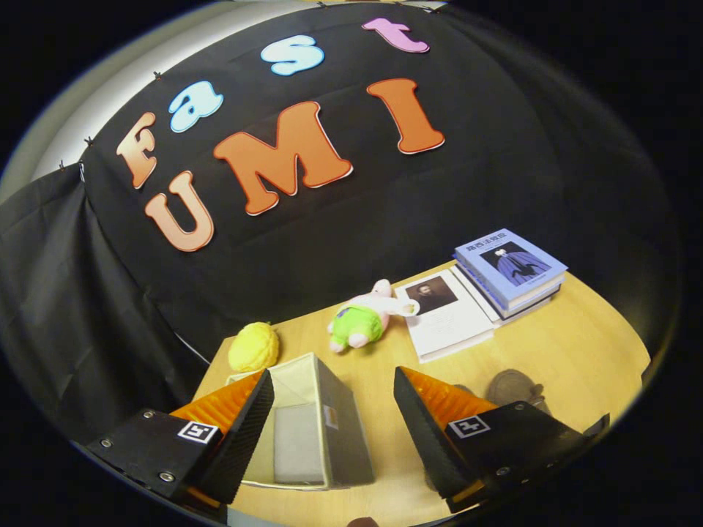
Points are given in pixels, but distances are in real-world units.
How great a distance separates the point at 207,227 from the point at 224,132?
1.272ft

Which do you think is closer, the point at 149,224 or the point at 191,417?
the point at 191,417

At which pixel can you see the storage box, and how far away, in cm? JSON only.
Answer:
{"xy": [325, 424], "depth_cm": 21.4}

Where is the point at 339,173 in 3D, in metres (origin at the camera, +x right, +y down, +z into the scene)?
(-0.031, -0.310, 0.671)

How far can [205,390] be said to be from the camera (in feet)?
1.912

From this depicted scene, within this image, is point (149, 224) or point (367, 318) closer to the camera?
point (367, 318)

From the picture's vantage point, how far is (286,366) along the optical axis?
0.335 m

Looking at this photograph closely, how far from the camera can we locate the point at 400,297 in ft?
1.985

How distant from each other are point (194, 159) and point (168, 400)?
124.8 cm

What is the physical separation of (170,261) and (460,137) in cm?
119.9

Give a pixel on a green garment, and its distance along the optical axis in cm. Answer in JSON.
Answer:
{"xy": [363, 318], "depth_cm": 47.5}

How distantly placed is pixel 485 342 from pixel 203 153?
997 mm

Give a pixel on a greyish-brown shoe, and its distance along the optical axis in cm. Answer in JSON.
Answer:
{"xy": [513, 386], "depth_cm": 23.4}

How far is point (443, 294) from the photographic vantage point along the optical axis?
0.542 m

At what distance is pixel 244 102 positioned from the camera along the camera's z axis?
551 mm

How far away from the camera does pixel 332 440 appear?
0.200 metres

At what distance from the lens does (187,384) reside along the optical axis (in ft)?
2.827

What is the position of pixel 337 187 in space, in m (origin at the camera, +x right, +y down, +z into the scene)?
(-0.039, -0.265, 0.689)

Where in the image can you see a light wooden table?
(559, 344)

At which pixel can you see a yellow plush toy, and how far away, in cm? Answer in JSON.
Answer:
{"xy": [253, 347], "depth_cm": 56.9}

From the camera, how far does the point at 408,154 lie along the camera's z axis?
64.7cm

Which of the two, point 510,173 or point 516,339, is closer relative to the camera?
point 516,339
